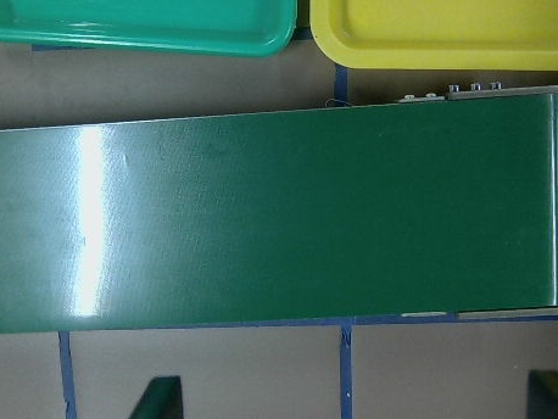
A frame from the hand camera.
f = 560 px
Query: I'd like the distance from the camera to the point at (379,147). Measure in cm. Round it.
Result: roughly 39 cm
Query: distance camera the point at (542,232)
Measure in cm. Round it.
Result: roughly 38 cm
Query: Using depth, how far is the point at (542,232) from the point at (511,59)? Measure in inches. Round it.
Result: roughly 5 in
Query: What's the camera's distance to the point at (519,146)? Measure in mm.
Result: roughly 375 mm
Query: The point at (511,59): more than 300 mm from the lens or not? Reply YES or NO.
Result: YES
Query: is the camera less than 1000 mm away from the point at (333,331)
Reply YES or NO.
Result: YES
